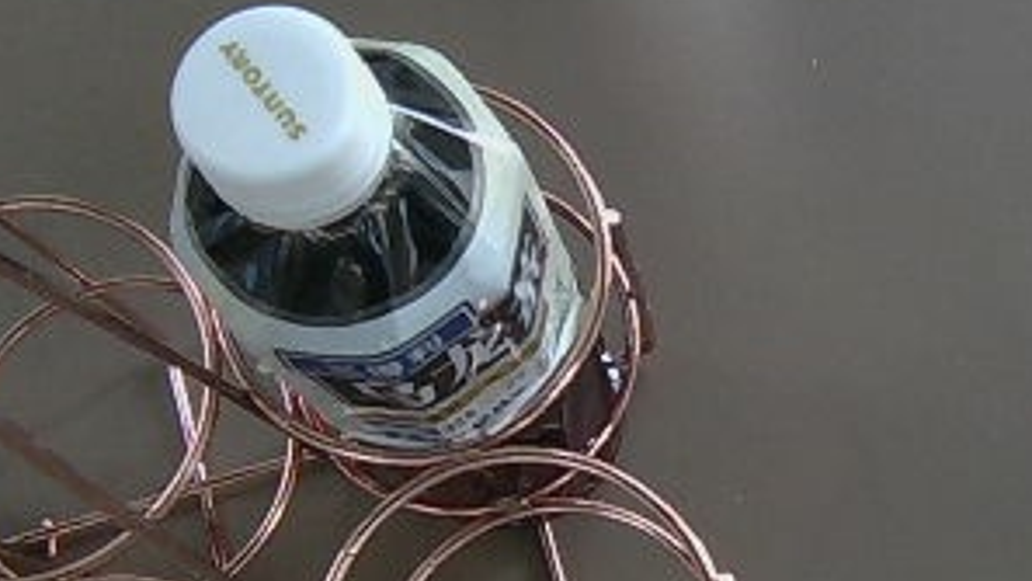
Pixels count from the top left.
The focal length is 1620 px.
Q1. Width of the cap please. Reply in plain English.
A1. 3.0 centimeters, roughly.

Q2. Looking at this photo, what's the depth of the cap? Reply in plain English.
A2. Depth: 24.5 centimeters.

